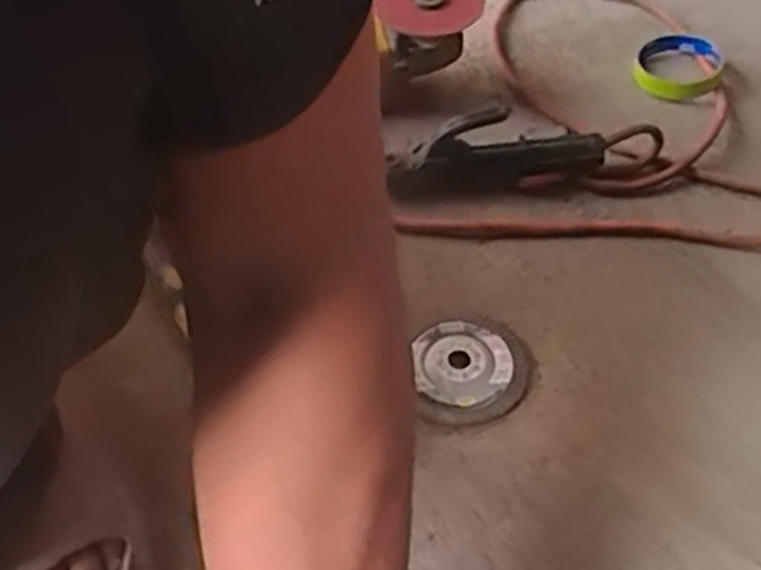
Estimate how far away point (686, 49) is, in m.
0.833
